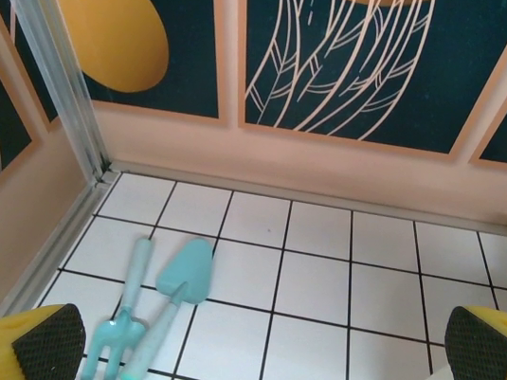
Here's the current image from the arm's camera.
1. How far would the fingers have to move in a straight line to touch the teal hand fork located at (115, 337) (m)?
About 0.424 metres from the teal hand fork located at (115, 337).
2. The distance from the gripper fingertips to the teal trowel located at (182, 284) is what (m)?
It measures 0.431 metres.
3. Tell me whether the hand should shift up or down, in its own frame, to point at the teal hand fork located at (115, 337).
For pointing at the teal hand fork located at (115, 337), the required vertical shift in the tool frame is down.
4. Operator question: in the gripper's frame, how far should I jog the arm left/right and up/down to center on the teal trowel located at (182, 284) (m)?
The sideways and vertical offset from the gripper's axis to the teal trowel located at (182, 284) is 0.107 metres left and 0.267 metres down.
